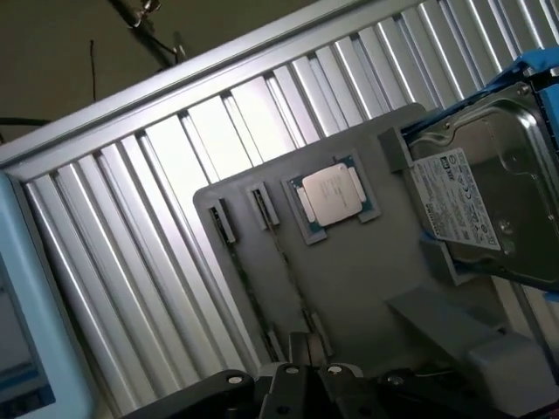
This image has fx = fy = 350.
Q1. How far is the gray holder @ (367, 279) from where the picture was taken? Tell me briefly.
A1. Around 11.3 inches.

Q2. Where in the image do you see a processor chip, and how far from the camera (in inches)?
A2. (332, 195), 10.7 inches

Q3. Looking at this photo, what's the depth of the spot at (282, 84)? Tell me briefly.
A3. 11.4 inches or so.

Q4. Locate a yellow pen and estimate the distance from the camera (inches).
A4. I can't find the yellow pen in this picture.

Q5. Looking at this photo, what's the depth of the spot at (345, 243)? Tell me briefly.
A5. 11.2 inches from the camera.

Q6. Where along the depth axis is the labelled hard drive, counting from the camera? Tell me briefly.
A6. I'd say 7.1 inches.

